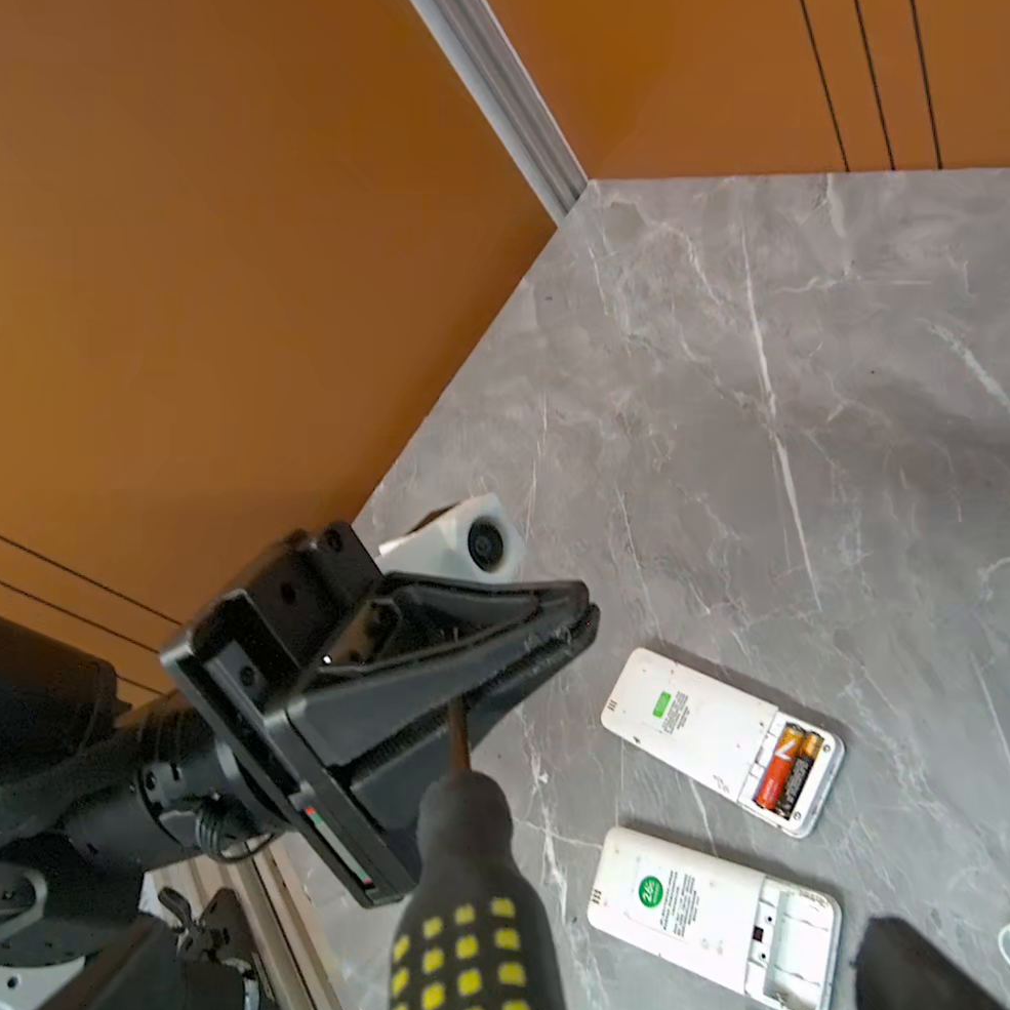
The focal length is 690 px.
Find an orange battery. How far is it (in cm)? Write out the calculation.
Position in the image: (794, 735)
Endpoints: (764, 808), (796, 726)
Size in pixels = √((796 − 764)² + (808 − 726)²) = 88 px
Physical size ≈ 4.4 cm
Depth = focal length × physical size ÷ size in pixels = 690 × 4.4 ÷ 88 = 34.5 cm
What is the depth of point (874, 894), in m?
0.333
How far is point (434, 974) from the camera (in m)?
0.073
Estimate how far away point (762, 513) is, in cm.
46.5
